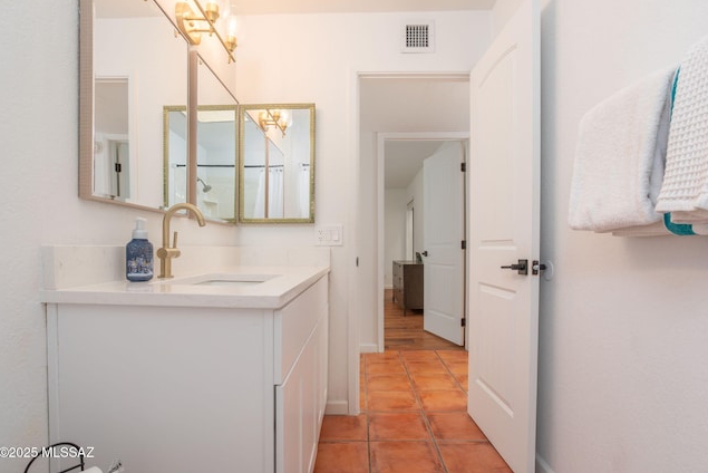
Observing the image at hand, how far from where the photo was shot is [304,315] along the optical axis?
3.65 feet

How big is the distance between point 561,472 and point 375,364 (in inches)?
63.7

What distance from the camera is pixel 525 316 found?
134 cm

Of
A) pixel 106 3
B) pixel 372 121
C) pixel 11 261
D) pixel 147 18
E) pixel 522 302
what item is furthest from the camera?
pixel 372 121

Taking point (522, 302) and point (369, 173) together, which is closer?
point (522, 302)

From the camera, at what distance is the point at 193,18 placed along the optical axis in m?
1.40

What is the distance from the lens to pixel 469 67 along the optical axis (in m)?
1.91

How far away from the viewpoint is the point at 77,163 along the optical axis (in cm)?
88

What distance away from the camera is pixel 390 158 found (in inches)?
203

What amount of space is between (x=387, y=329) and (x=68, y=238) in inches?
137

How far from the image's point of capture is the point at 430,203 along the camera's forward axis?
3769 mm

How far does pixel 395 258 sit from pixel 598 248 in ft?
26.3

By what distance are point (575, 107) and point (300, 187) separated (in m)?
1.36

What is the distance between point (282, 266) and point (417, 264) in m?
3.31

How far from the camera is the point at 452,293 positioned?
11.1ft

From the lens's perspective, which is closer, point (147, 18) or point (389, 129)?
point (147, 18)

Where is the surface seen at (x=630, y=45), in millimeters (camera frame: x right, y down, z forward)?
(811, -561, 943)

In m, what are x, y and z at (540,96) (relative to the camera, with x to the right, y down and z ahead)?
(0.77, -0.58, 1.32)

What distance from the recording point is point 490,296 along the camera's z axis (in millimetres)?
1644

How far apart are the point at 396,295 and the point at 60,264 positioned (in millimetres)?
5548

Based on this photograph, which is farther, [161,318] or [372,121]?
[372,121]

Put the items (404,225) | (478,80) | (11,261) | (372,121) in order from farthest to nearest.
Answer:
(404,225) > (372,121) > (478,80) > (11,261)

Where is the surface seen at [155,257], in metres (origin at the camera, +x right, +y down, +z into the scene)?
(-0.74, 0.08, 1.19)
